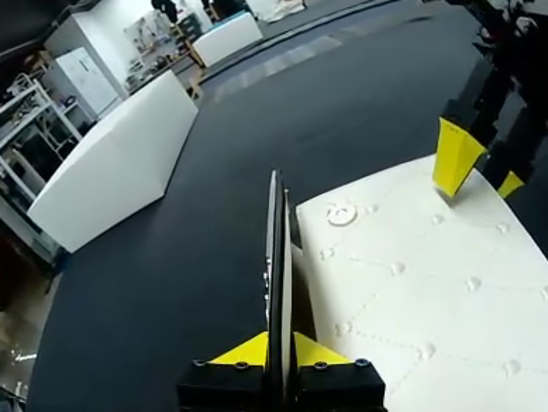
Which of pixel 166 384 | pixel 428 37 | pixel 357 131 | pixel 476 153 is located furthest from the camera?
pixel 428 37

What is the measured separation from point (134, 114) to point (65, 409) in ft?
1.592

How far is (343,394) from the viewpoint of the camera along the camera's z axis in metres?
0.066

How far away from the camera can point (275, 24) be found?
62.46 inches

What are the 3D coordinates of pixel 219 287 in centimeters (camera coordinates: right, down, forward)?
(-5.4, 7.8, 27.9)

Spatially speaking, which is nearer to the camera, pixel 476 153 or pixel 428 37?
pixel 476 153

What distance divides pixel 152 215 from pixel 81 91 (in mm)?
4697

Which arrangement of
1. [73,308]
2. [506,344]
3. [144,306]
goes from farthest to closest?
[73,308] → [144,306] → [506,344]

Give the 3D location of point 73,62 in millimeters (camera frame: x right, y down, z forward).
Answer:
(-3270, -2429, 3682)

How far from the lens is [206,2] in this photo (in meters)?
3.812

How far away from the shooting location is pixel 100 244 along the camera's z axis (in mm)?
501

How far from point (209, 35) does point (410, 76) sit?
1313 mm

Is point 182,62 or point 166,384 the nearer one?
point 166,384

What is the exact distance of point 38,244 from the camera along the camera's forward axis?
264.1 cm

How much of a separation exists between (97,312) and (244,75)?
76.5cm

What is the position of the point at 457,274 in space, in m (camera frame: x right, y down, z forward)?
(0.098, 0.035, 0.135)

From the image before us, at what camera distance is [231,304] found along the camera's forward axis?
257mm

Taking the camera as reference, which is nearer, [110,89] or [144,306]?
[144,306]

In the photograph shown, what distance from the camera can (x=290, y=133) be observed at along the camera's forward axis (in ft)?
1.422

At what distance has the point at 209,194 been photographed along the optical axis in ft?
1.371

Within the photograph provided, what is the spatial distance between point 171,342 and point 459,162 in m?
0.283

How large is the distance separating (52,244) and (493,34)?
3.841 m

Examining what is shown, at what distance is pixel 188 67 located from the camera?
4716mm
